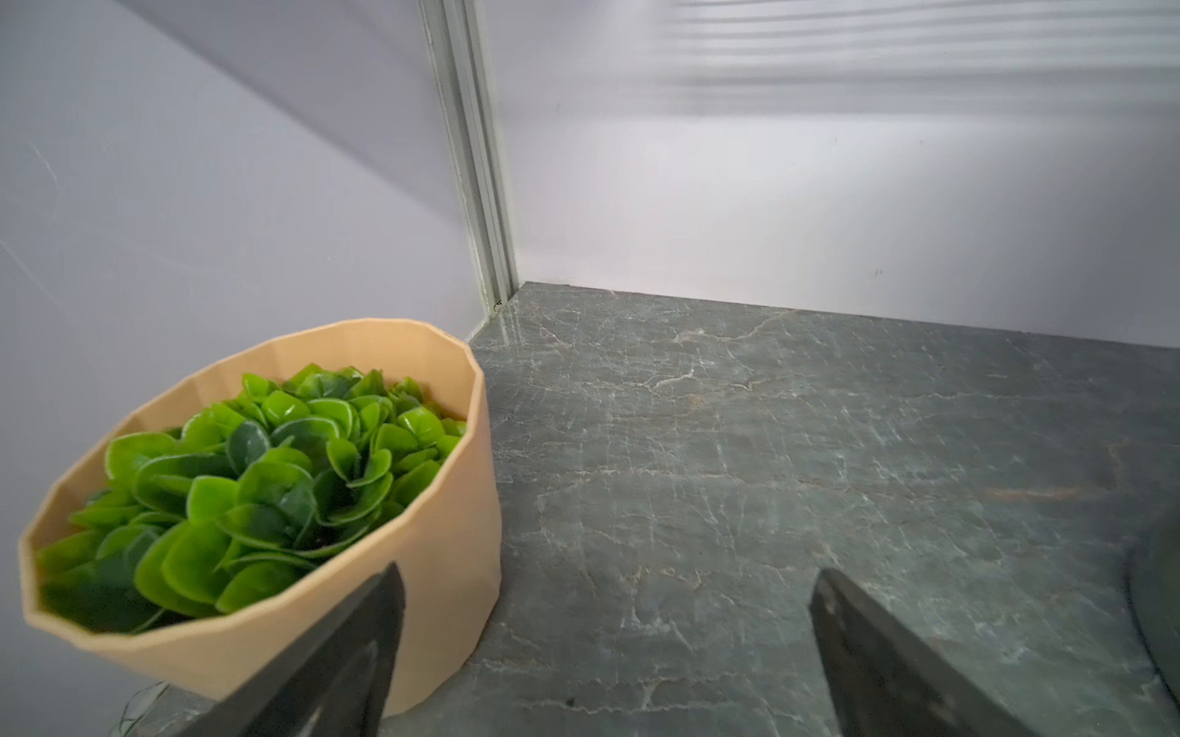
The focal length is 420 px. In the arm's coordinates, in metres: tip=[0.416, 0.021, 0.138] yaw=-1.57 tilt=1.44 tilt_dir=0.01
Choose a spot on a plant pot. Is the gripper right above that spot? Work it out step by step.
Plant pot: pixel (447, 542)
Spot straight below the gripper: below the picture
Error right in the picture ≈ -0.051 m
Error up in the picture ≈ 0.035 m
Picture right, in the arm's axes = (cos(yaw), sin(yaw)) = (cos(-1.57), sin(-1.57)) = (0.001, -1.000)
Picture up, in the arm's axes = (-sin(yaw), cos(yaw)) = (1.000, 0.001)
Move = error right × picture right + error up × picture up = -0.051 × (0.001, -1.000) + 0.035 × (1.000, 0.001) = (0.035, 0.051) m
New position = tip + move = (0.416, 0.021) + (0.035, 0.051) = (0.451, 0.072) m
Length of the move = √(0.035² + 0.051²) = 0.062 m
Lined up (within 0.02 m)? 0.062 ≥ 0.02, so no
